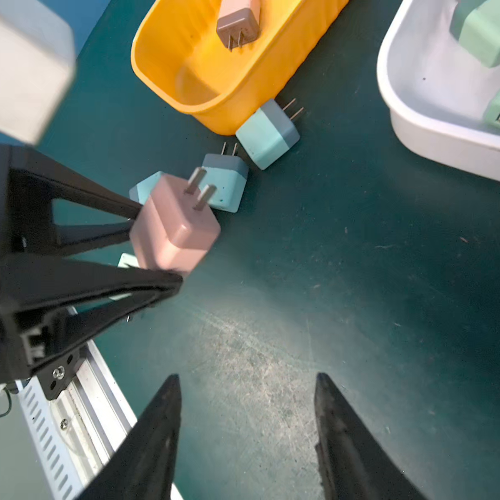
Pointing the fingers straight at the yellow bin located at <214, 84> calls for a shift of 4 cm left and 9 cm up.
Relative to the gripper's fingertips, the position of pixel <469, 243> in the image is higher.
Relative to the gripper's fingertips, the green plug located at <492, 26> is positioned 16 cm right, 12 cm up and 17 cm forward.
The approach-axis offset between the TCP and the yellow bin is 30 cm.
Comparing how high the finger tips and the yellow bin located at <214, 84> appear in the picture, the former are lower.
